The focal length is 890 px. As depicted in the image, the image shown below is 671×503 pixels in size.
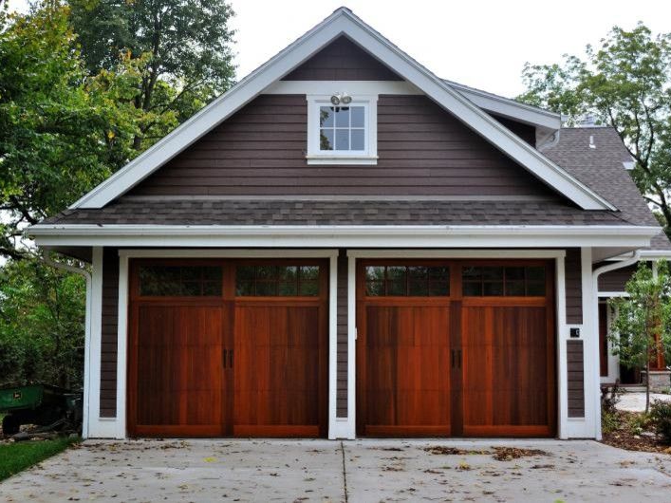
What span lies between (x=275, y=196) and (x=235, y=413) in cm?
288

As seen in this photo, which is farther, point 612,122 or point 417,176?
point 612,122

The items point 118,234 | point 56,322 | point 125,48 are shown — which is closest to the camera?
point 118,234

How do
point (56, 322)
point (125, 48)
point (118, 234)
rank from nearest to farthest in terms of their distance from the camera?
1. point (118, 234)
2. point (56, 322)
3. point (125, 48)

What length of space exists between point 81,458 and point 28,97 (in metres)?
9.09

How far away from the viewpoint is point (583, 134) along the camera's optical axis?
843 inches

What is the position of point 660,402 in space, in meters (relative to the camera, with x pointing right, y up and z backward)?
(4.17, -1.95, -11.37)

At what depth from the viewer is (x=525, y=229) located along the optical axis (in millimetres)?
10713

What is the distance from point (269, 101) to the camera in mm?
11948

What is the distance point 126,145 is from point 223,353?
9.30 m

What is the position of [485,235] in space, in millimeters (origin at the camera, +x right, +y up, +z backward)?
(1824, 191, -10769)

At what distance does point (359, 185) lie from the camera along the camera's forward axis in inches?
468

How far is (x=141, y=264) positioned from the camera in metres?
11.5

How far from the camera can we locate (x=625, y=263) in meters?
11.8

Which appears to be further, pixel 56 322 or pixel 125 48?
pixel 125 48

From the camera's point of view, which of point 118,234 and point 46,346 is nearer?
point 118,234

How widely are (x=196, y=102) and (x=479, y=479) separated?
22.2 m

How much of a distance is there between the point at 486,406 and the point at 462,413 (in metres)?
0.32

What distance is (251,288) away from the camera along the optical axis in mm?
11464

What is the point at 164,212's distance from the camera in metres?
11.2

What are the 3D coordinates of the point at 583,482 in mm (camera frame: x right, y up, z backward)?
(2343, -2186, -8369)

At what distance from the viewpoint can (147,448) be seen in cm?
1040

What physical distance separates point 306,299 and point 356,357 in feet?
3.23
